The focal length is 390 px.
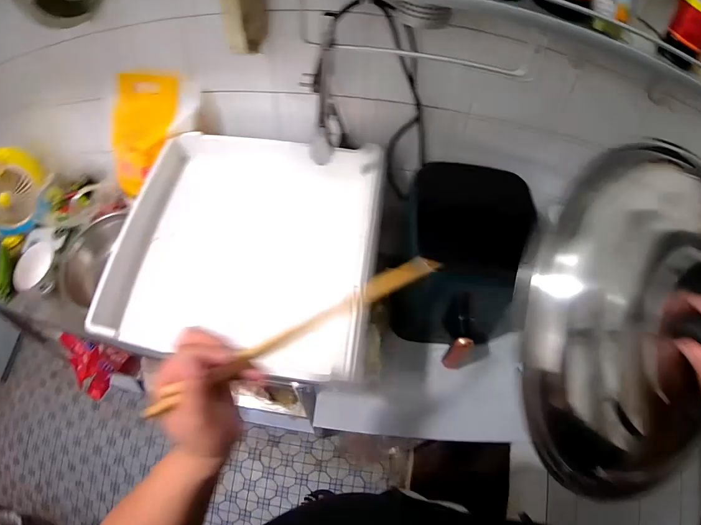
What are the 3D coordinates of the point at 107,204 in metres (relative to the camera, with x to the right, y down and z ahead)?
(-0.526, -0.126, 0.704)

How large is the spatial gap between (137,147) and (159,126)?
3.37 inches

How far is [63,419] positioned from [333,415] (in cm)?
154.7

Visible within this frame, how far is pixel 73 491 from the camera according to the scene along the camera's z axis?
1125 mm

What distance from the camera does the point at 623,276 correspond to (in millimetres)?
229

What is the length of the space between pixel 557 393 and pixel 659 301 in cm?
10.6

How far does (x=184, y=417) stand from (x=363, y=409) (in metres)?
0.460

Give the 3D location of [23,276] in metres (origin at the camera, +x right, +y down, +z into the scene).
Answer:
(-0.784, 0.031, 0.669)

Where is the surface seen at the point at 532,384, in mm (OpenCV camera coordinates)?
(126, 85, 237)

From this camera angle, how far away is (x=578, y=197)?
0.250m

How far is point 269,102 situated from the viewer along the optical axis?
2.059ft

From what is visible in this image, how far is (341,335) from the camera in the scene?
453 millimetres

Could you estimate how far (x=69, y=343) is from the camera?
102.2 cm

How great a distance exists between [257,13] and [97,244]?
58.2cm

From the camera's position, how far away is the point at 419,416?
0.665 metres

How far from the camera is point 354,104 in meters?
0.623

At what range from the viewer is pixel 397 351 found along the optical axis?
2.304ft
